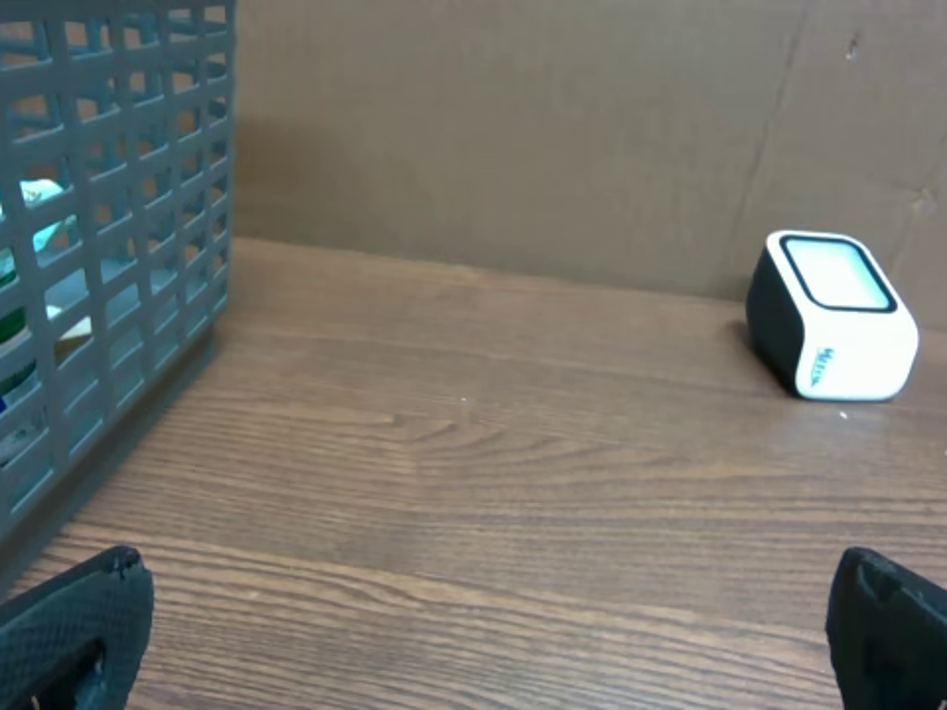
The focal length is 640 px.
In this image, the depth of the scanner at pixel (x=831, y=314) is roughly 45.1 centimetres.
Relative to my fingers, the scanner at pixel (x=831, y=314) is on my right.
